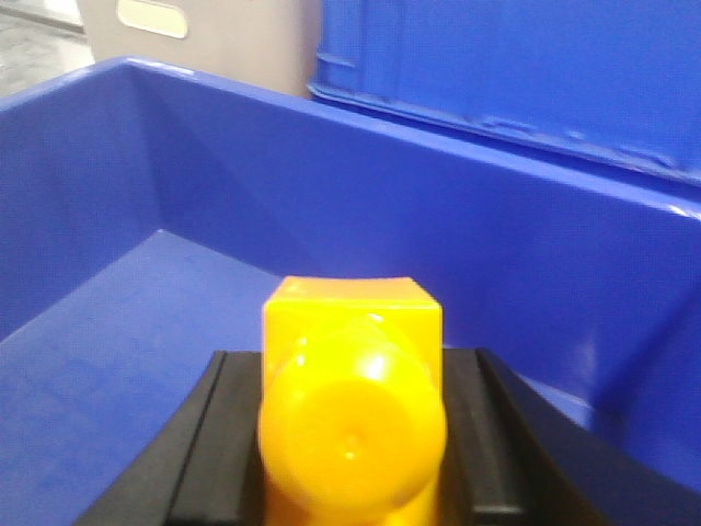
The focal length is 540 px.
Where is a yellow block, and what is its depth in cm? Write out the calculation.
Position in the image: (352, 422)
Endpoints: (263, 401), (440, 401)
Apparent span = 440 − 263 = 177 px
Physical span ≈ 2.6 cm
Depth = focal length × physical span / apparent span = 540 × 2.6 / 177 = 7.9 cm
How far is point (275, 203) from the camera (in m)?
0.456
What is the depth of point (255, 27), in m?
0.438
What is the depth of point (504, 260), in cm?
37.8
